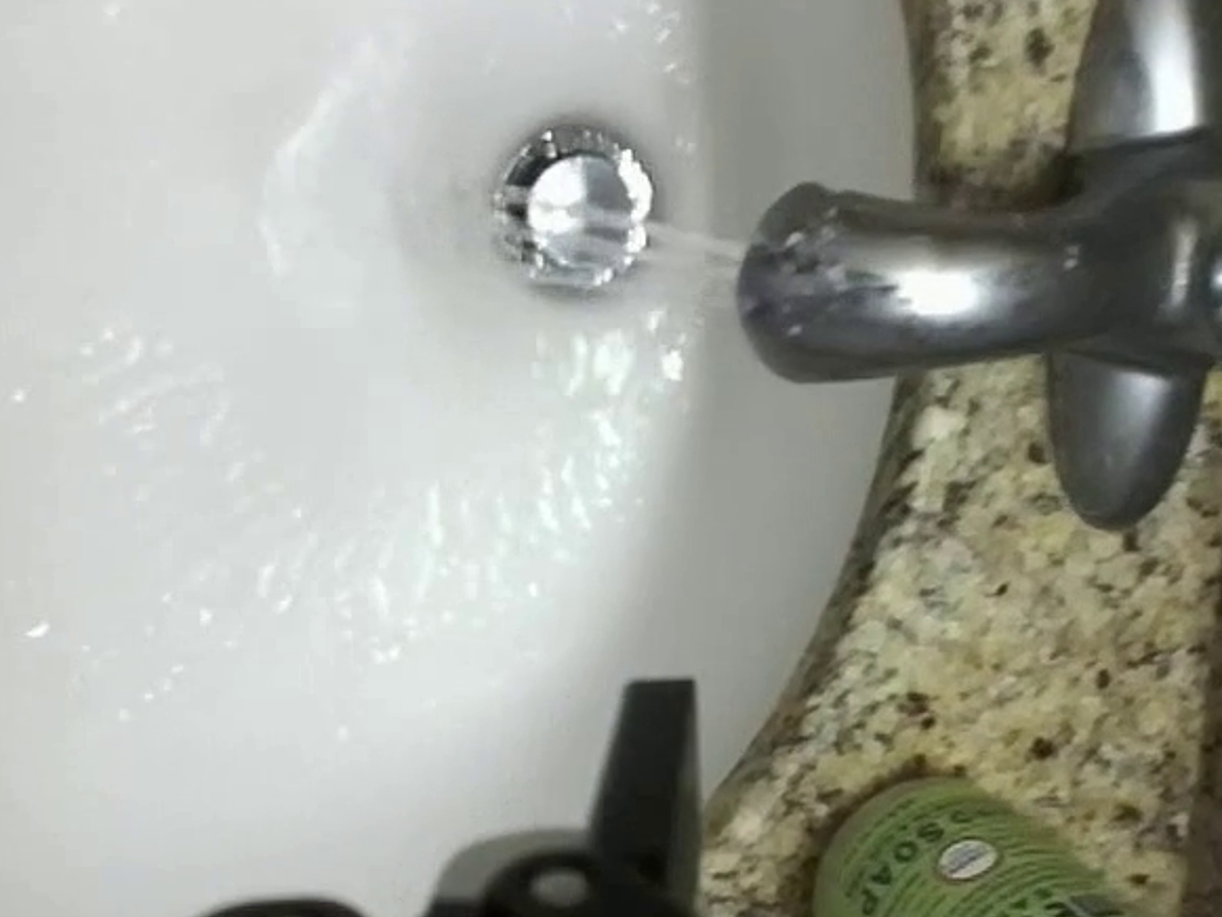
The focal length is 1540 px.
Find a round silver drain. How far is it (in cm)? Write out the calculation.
Position in the image: (573, 196)
Opposite edges: (566, 288), (580, 124)
Size in the image = sqrt((580 - 566)^2 + (288 - 124)^2) = 165 px
Actual size ≈ 5.4 cm
Distance = focal length * actual size / size in the image = 1540 * 5.4 / 165 = 50.4 cm
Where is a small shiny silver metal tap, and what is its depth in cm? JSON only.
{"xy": [1189, 270], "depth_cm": 36.6}
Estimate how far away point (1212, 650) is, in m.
0.492
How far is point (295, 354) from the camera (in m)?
0.475
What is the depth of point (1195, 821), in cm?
50.7
